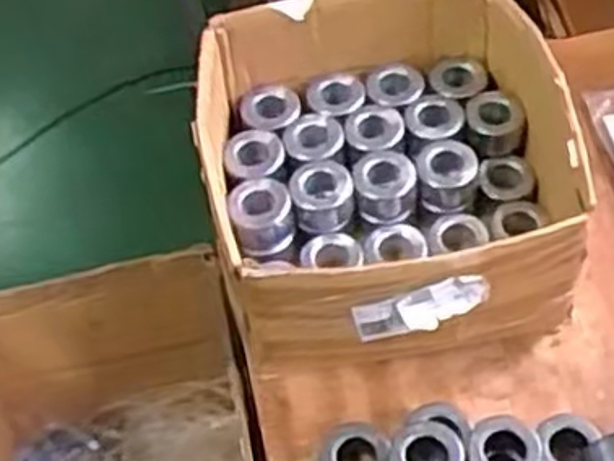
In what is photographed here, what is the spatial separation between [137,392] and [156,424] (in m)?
0.044

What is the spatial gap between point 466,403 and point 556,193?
0.233m

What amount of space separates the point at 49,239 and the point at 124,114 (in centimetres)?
26.9

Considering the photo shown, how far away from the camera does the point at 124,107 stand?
1.979 meters

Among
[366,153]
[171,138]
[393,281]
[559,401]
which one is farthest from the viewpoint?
[171,138]

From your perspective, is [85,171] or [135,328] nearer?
[135,328]

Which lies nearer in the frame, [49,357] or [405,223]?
[405,223]

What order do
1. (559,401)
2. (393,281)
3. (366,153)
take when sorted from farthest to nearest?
(366,153) → (559,401) → (393,281)

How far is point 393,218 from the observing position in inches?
39.38

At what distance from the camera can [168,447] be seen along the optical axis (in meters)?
1.199

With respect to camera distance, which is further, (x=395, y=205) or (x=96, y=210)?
(x=96, y=210)

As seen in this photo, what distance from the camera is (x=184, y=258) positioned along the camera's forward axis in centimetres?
105.2

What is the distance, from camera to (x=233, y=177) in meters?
1.017

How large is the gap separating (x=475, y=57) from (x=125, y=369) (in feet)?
1.718

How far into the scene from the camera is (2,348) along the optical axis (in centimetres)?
110.6

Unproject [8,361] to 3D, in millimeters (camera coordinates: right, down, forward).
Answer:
(-315, 138, 1126)

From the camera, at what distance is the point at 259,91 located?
1070mm

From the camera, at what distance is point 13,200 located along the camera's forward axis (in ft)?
6.461

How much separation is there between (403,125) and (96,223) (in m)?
1.013

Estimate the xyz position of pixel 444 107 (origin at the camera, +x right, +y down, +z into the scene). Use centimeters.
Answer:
(14.2, -12.7, 104.1)

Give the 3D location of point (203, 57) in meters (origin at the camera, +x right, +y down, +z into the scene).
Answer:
(-0.097, -0.164, 0.967)

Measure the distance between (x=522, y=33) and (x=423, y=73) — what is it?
0.126 m

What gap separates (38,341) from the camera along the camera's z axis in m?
1.108
